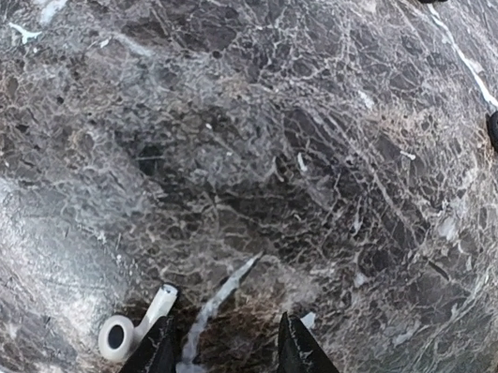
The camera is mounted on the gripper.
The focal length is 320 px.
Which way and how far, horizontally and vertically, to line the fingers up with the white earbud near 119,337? About 3.6 cm left and 0.3 cm down.
